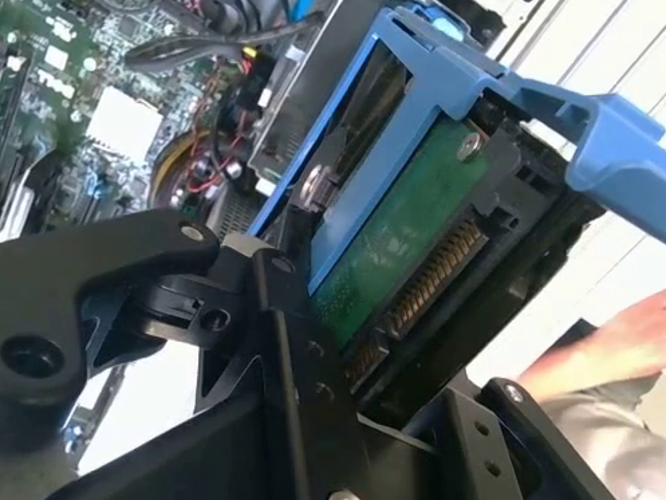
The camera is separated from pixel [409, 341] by 101 mm.
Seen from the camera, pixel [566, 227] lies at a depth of 87 mm.
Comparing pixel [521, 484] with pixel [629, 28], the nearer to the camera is pixel [521, 484].
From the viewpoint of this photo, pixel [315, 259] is 135 mm away.
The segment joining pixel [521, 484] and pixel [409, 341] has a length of 38 mm.
